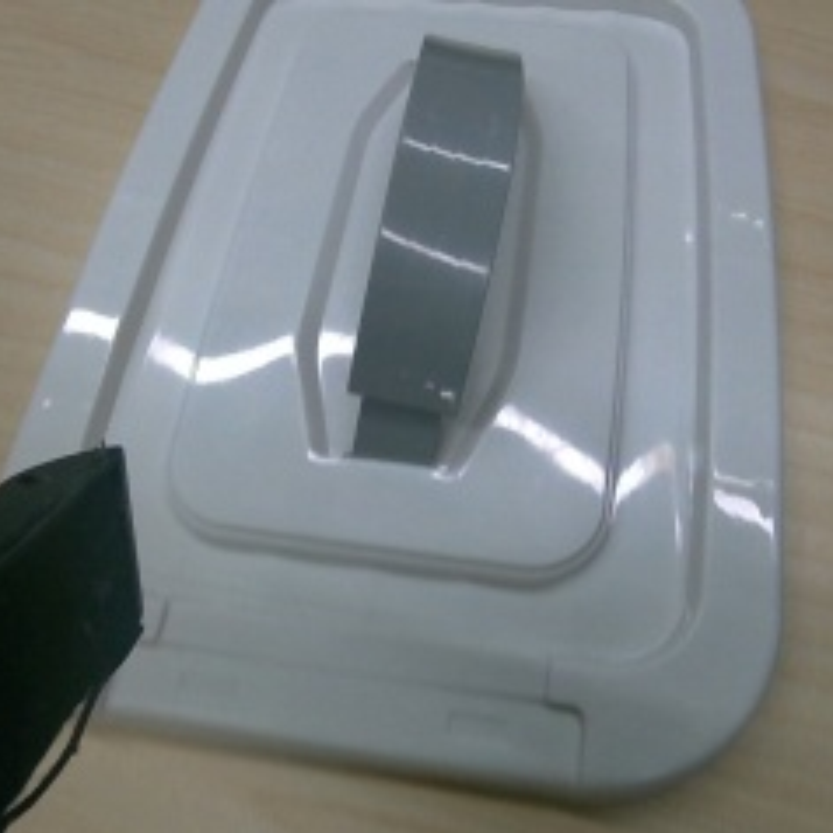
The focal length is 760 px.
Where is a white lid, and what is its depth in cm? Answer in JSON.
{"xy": [432, 404], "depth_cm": 15.7}
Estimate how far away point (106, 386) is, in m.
0.177
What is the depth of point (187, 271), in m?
0.194
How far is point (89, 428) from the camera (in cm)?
17.2
